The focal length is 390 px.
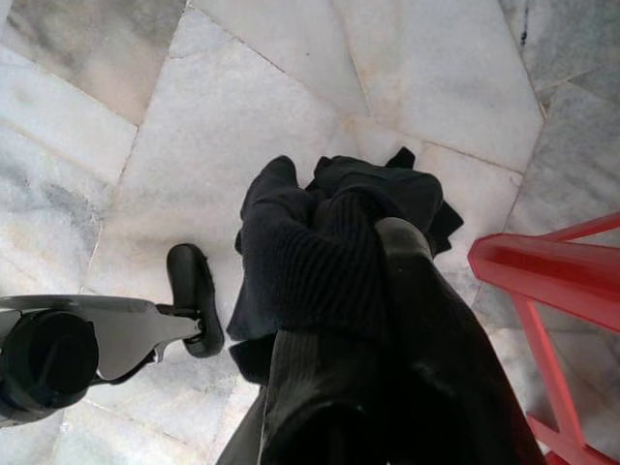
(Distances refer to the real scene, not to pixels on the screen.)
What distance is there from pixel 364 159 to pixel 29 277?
61.5 centimetres

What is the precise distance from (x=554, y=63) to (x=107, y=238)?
0.790m

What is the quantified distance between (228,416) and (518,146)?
652 mm

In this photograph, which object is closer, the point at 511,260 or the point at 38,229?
the point at 511,260

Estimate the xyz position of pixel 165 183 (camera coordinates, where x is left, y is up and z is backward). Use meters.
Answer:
(0.245, 0.077, -0.659)

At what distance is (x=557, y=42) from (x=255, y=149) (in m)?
0.512

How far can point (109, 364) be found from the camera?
0.381 meters

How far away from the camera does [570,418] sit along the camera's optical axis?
530 millimetres

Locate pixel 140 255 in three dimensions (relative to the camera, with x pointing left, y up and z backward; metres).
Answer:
(0.289, -0.044, -0.665)

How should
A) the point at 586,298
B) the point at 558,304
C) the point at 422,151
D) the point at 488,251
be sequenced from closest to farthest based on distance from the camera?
the point at 586,298 → the point at 558,304 → the point at 488,251 → the point at 422,151

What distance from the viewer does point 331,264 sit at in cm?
6.5

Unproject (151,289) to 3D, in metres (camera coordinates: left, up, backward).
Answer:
(0.271, -0.102, -0.665)

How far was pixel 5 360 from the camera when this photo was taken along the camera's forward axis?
28.7 centimetres

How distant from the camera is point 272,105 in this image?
0.643m

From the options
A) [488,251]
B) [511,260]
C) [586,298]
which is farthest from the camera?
[488,251]

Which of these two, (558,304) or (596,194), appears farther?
(596,194)

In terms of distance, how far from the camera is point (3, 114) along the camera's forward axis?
0.683 meters

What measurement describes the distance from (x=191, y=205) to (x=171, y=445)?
1.345ft

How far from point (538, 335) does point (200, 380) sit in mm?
529

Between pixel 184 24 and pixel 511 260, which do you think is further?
pixel 184 24

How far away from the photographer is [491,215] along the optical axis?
2.064 ft

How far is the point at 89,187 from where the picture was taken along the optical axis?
2.199 feet

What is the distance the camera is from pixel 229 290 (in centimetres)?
65.5
